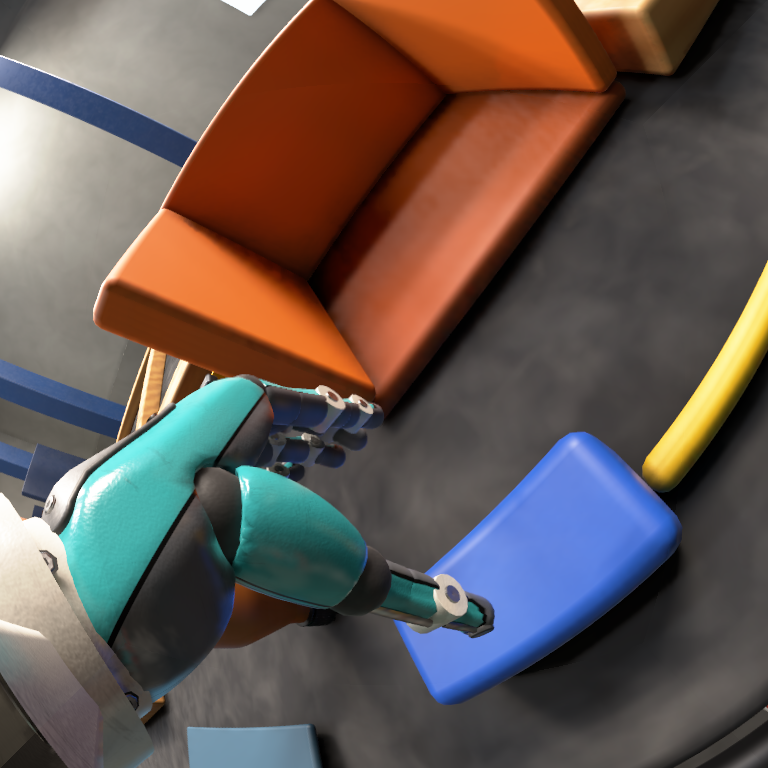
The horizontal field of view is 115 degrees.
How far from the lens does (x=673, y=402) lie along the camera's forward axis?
0.442 ft

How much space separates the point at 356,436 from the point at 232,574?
0.089m

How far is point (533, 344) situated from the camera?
201 mm

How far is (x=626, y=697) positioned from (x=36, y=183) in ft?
14.814

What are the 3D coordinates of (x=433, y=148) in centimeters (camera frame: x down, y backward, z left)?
(-22.1, -31.1, -4.6)

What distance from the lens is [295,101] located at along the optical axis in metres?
0.285

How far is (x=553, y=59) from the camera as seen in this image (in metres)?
0.175

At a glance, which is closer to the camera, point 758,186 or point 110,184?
point 758,186

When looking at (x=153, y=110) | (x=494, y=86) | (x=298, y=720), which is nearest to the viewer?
(x=298, y=720)

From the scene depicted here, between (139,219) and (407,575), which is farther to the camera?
(139,219)

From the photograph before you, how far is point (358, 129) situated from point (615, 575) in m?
0.401

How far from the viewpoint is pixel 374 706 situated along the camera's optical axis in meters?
0.187

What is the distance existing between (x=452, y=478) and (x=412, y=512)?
35 mm

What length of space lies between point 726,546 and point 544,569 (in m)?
0.081

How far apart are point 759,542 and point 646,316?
0.382 ft

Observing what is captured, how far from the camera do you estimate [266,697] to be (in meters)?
0.265

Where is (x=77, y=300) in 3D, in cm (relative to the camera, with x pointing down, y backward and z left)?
(-87.8, -306.4, 322.2)

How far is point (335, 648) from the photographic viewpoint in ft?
0.755

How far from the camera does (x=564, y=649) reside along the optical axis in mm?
131

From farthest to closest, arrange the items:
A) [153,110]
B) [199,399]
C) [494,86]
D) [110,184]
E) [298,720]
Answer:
1. [110,184]
2. [153,110]
3. [494,86]
4. [298,720]
5. [199,399]

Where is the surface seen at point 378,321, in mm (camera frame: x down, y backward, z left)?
(-46, -282, 4)

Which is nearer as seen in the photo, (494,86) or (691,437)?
(691,437)

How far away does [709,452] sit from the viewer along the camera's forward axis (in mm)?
116
